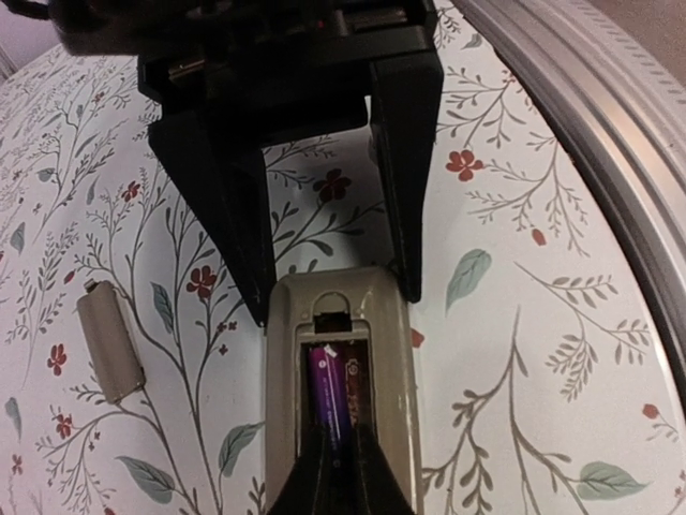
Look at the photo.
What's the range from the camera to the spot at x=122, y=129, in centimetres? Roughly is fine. 23 cm
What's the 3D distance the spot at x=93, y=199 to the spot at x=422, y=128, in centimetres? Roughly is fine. 21 cm
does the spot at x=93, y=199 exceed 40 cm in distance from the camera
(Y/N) N
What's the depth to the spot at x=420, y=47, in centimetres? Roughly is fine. 9 cm
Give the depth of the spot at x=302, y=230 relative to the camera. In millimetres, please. 158 mm
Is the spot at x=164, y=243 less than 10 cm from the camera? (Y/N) N
